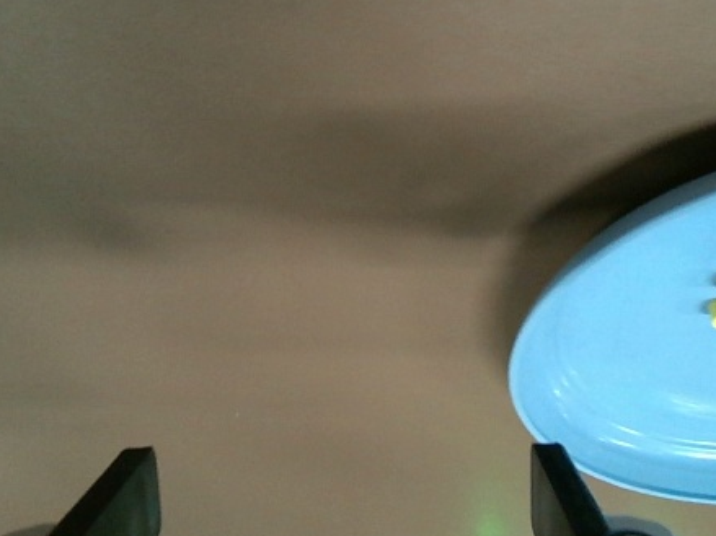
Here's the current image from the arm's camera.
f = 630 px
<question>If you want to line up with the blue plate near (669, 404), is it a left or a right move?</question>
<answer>Compared with the jaws, the blue plate near (669, 404) is off to the right.</answer>
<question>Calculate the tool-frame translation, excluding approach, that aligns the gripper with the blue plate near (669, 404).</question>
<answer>To center the blue plate near (669, 404) on the tool axis, the gripper moves 0.13 metres right and 0.03 metres down.</answer>
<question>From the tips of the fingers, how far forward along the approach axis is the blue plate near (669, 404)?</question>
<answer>Along the tool axis, the blue plate near (669, 404) sits beyond the tool tip by 0.09 metres.</answer>
